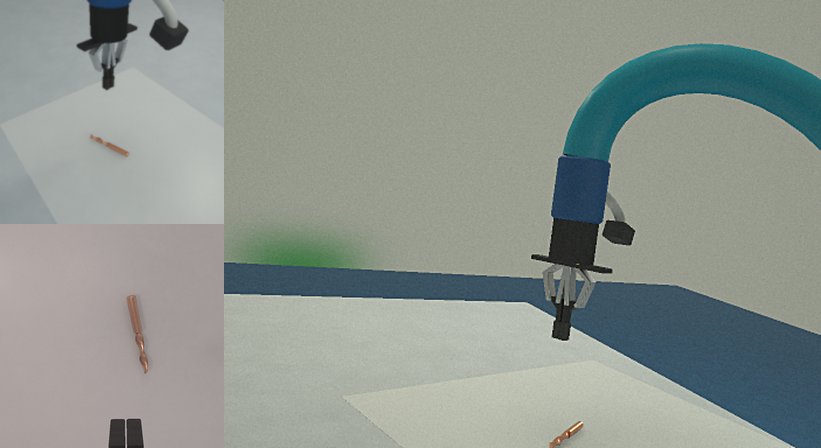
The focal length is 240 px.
Between the surface at (x=81, y=412) and the surface at (x=36, y=317), the more distant from the lens is the surface at (x=81, y=412).
The camera is separated from the surface at (x=119, y=228) by 225 mm.
Between the surface at (x=155, y=377) and the surface at (x=119, y=228), the distance is 169 mm.
